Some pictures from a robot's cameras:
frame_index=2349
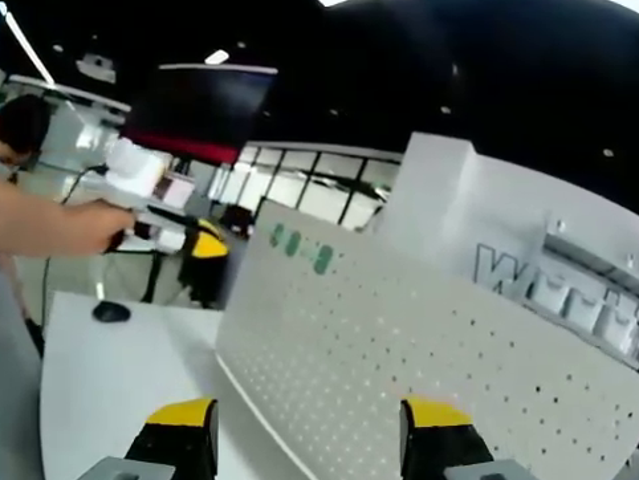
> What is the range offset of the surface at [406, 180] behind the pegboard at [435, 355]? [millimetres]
Around 2633 mm.
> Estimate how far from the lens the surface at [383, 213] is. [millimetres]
Around 2965 mm.
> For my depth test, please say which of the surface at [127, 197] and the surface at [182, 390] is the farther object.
The surface at [182, 390].
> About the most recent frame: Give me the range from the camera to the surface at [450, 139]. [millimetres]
Around 2660 mm.
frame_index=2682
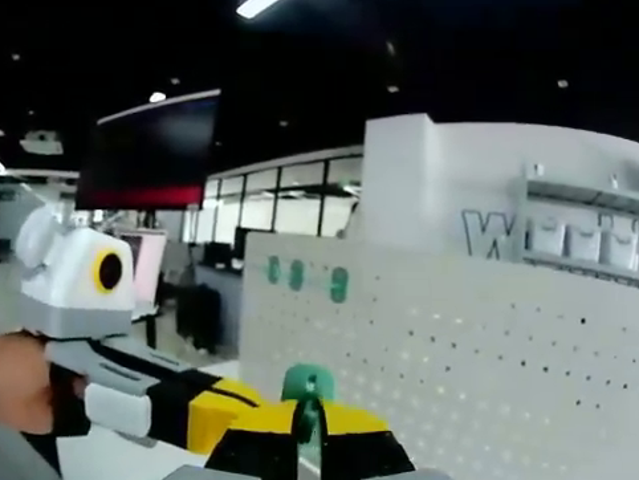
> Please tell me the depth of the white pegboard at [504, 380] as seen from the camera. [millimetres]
Around 203 mm.
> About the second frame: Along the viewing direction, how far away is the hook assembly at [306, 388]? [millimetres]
Around 117 mm.
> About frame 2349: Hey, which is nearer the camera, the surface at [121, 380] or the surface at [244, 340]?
The surface at [121, 380].
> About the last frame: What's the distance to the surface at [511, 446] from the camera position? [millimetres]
Around 178 mm.
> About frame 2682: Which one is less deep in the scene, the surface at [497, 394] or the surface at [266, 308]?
The surface at [497, 394].
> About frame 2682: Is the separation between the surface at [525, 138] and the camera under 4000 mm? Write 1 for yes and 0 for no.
1
